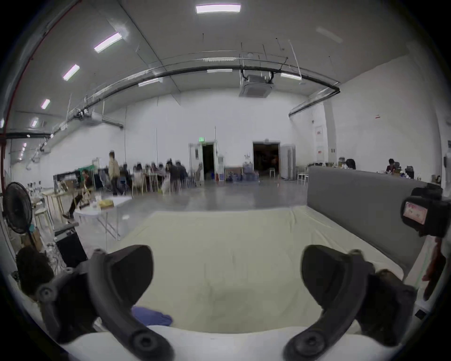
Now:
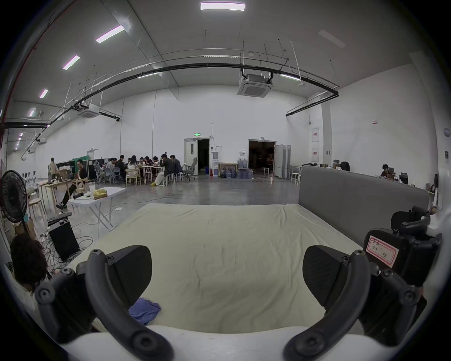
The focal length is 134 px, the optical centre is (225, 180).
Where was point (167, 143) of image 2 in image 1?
[171, 149]
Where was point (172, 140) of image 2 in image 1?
[177, 146]
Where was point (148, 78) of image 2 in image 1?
[149, 85]
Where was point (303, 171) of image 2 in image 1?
[309, 171]
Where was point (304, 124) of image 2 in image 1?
[307, 123]
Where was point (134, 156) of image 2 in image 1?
[139, 164]
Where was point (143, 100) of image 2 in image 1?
[145, 108]
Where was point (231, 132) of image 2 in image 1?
[235, 136]
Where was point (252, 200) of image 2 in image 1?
[259, 204]
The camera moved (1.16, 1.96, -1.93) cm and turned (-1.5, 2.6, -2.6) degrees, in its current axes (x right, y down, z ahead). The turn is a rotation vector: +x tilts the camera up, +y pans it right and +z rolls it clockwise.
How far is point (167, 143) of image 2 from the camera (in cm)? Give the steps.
Same point in image 1: (171, 149)
Lens distortion: too large to triangulate
Depth by eye ≈ 680.2 cm
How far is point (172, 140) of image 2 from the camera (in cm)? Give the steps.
Same point in image 1: (177, 146)
Lens distortion: small
Corrected for the turn = (177, 146) rotated by (1.5, -2.6, 2.6) degrees = (171, 139)
Disparity in x = 171 - 172 = -1 px, too small to triangulate
Depth by eye ≈ 679.3 cm
